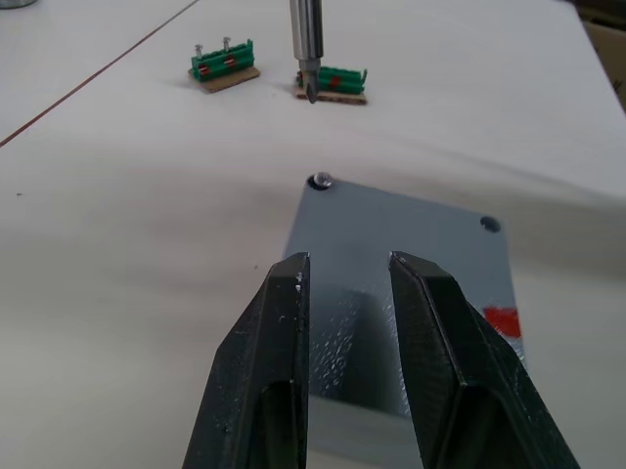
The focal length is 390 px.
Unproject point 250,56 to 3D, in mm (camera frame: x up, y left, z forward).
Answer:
(127, 46, 275)

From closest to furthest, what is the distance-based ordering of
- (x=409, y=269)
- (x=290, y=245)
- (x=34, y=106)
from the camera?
(x=409, y=269) → (x=290, y=245) → (x=34, y=106)

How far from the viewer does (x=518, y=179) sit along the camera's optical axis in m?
0.25

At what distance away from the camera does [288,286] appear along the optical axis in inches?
3.08

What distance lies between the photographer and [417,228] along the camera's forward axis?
4.87 inches

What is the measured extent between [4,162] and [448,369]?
244 mm

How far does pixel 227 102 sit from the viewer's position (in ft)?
0.85

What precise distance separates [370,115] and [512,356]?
9.04 inches

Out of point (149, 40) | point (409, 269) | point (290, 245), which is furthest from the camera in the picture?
point (149, 40)

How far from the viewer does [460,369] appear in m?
0.06

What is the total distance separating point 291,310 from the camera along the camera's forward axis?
70mm

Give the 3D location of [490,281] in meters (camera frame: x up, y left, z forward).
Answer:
(-0.015, -0.053, 0.116)

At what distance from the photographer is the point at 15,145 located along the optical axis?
213 mm

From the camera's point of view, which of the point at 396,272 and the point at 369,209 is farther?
the point at 369,209

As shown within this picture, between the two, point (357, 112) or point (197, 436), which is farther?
point (357, 112)

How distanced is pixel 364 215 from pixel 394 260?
0.03m

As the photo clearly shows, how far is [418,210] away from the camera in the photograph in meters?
0.13

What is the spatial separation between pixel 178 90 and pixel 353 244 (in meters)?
0.21

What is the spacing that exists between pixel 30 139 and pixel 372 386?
235 mm

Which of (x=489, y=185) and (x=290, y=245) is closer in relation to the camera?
(x=290, y=245)

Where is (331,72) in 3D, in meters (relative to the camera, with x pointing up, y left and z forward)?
(0.110, -0.011, 0.263)

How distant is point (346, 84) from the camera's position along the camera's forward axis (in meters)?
0.27

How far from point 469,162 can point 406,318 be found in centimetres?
19.3
